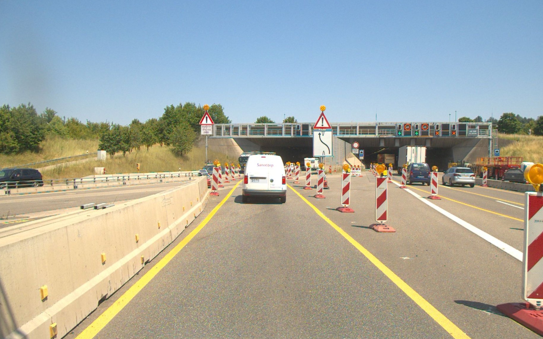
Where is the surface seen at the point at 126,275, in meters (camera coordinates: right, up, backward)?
(-1.84, -1.28, -6.11)

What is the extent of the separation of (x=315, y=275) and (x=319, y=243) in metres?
2.72

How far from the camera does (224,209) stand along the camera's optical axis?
52.1 feet

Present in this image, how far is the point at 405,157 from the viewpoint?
62.8m

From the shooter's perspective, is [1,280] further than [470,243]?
No

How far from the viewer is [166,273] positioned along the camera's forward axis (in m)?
6.76

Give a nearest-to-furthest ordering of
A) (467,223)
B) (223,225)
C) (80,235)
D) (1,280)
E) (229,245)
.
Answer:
1. (1,280)
2. (80,235)
3. (229,245)
4. (223,225)
5. (467,223)

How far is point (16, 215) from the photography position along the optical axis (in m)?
13.6

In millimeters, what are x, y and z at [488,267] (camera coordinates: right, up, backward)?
(3354, -1449, -7348)

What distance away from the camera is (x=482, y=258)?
8.13 m

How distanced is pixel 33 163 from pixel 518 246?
7694 centimetres

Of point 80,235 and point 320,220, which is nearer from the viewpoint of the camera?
point 80,235

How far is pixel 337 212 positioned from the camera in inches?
624

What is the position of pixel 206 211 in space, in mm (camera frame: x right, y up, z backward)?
(-2087, -1282, -15365)

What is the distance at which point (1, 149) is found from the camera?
72703 mm

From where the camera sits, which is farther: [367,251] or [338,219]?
[338,219]

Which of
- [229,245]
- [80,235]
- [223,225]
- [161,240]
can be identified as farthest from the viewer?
[223,225]

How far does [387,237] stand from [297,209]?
20.9 ft

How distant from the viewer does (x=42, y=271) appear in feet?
13.1

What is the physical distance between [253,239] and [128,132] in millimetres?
72212

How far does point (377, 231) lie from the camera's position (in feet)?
37.6

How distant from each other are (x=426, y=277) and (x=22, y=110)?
8616 cm

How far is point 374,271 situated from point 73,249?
430 cm
